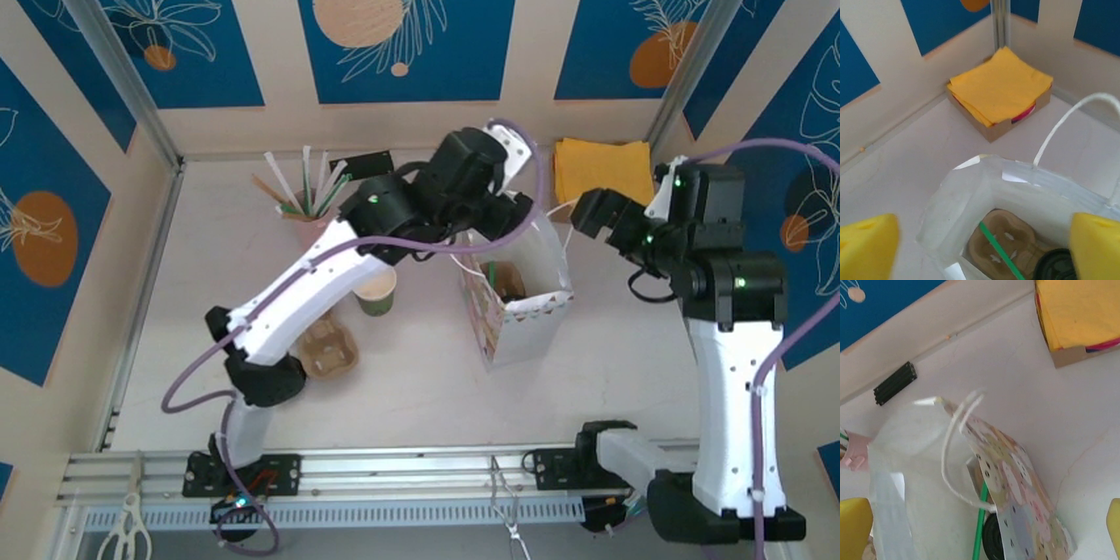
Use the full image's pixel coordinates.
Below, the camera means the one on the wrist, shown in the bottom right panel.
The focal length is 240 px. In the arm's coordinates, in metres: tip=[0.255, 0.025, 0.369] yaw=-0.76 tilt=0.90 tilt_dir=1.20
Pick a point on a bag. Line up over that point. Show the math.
Bag: at (1026, 492)
Spot straight below the gripper: (1081, 510)
Offset right in the image ≈ -0.042 m
Offset up in the image ≈ 0.021 m
Image right, in the arm's axes = (cos(yaw), sin(yaw)) = (cos(-0.76), sin(-0.76)) = (0.725, -0.689)
Image up, in the arm's axes = (-sin(yaw), cos(yaw)) = (0.689, 0.725)
Move = offset right · image right + offset up · image up = -0.042 · (0.725, -0.689) + 0.021 · (0.689, 0.725) = (-0.016, 0.044) m
New position = tip + move = (0.255, 0.025) + (-0.016, 0.044) = (0.239, 0.069) m
Length of the move = √((-0.016)² + 0.044²) = 0.047 m
Lined up already (within 0.02 m)? 0.047 ≥ 0.02, so no
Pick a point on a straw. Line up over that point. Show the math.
Straw: at (979, 534)
Spot straight below the gripper: (1081, 510)
Offset right in the image ≈ -0.132 m
Offset up in the image ≈ -0.033 m
Image right, in the arm's axes = (cos(yaw), sin(yaw)) = (cos(-0.76), sin(-0.76)) = (0.725, -0.689)
Image up, in the arm's axes = (-sin(yaw), cos(yaw)) = (0.689, 0.725)
Move = offset right · image right + offset up · image up = -0.132 · (0.725, -0.689) + (-0.033) · (0.689, 0.725) = (-0.118, 0.067) m
New position = tip + move = (0.255, 0.025) + (-0.118, 0.067) = (0.137, 0.092) m
Length of the move = √((-0.118)² + 0.067²) = 0.136 m
Lined up already (within 0.02 m)? 0.136 ≥ 0.02, so no
